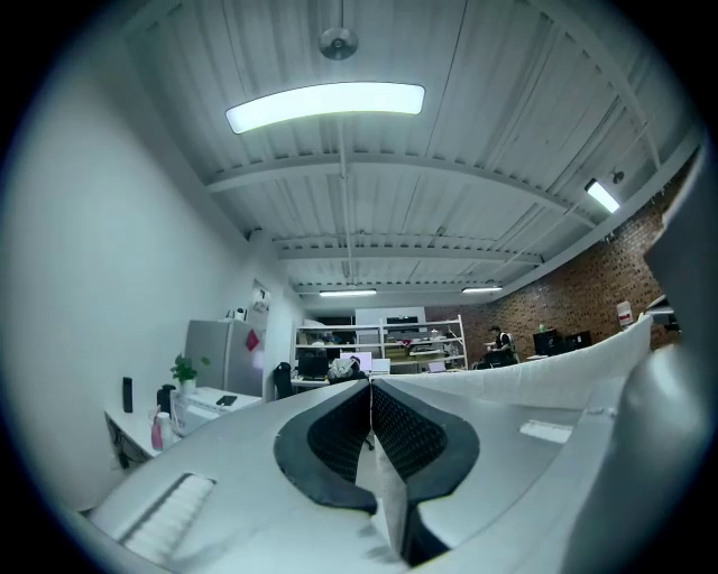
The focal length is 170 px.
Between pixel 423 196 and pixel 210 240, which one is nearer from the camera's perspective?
pixel 210 240

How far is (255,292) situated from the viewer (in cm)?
190.3

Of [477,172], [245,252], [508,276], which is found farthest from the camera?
[508,276]

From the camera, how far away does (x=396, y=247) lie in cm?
265.3

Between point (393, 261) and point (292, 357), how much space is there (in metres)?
2.869

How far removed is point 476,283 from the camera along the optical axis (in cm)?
407.4

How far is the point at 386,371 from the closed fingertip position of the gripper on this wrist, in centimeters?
301.4

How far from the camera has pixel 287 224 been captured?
2.082m

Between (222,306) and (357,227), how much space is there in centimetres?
191.0

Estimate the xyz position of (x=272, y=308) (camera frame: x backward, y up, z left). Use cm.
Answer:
(-232.7, -26.3, 135.3)

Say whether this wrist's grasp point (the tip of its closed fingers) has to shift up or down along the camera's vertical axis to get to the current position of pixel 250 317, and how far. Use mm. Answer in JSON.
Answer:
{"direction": "down", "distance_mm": 264}

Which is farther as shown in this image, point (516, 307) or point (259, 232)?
point (516, 307)

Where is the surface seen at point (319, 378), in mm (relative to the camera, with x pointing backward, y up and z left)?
(-3010, -1699, 850)

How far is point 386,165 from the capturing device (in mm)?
1207

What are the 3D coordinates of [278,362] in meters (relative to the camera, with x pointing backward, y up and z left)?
(-2.444, -1.159, 1.360)

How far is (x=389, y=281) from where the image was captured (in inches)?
157.15

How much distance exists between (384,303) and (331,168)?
3.379 m

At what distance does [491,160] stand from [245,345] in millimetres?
2851

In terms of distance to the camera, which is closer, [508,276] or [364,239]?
[364,239]

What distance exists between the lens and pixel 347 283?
3974mm

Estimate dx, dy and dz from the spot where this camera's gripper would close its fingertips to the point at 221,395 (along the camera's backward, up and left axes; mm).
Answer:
(-586, -538, 810)

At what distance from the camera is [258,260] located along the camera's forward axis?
6.526ft

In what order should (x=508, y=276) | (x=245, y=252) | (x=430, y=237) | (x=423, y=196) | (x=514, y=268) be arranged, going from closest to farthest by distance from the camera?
1. (x=423, y=196)
2. (x=245, y=252)
3. (x=430, y=237)
4. (x=514, y=268)
5. (x=508, y=276)

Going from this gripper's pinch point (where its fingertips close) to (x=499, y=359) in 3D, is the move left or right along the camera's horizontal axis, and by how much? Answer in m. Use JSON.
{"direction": "right", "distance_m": 1.662}

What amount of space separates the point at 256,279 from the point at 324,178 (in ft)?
4.775

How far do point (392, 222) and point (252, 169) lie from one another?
1.693 meters

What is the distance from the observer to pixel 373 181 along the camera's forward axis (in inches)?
60.76
